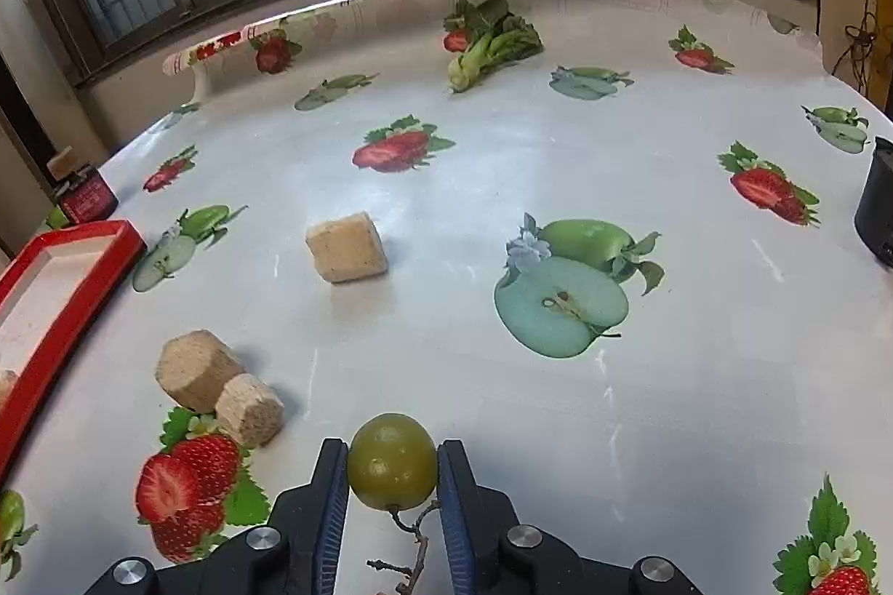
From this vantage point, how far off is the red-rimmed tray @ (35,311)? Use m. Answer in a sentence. From the lens, the red-rimmed tray @ (35,311) is about 0.314 m away.
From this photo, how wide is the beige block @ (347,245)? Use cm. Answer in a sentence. The real-world width of the beige block @ (347,245) is close to 3.3 cm.
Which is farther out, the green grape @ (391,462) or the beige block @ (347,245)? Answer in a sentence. Of the green grape @ (391,462) and the beige block @ (347,245), the more remote from the camera is the beige block.
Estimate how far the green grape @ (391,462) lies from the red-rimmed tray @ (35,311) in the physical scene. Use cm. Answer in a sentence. A string stretched from the red-rimmed tray @ (35,311) to the green grape @ (391,462) would measure 38.5 cm.
